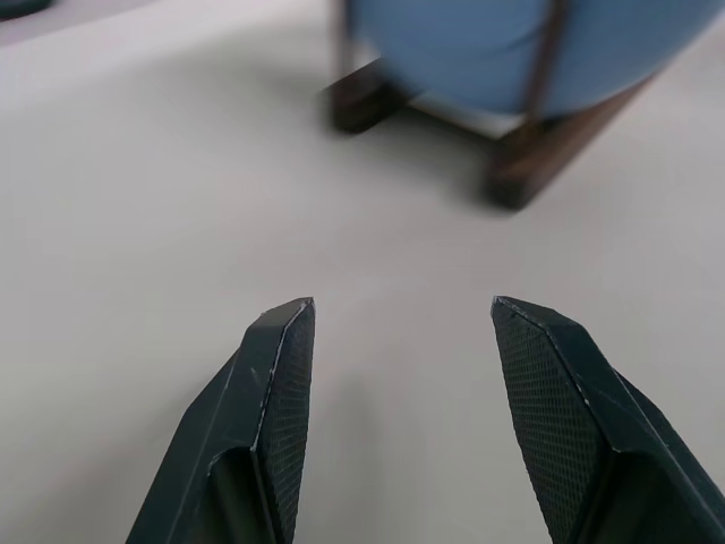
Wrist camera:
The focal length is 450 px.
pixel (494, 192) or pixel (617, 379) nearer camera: pixel (617, 379)
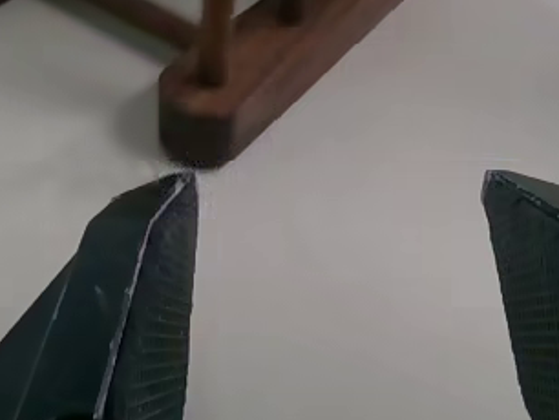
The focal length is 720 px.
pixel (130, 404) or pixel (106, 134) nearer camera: pixel (130, 404)
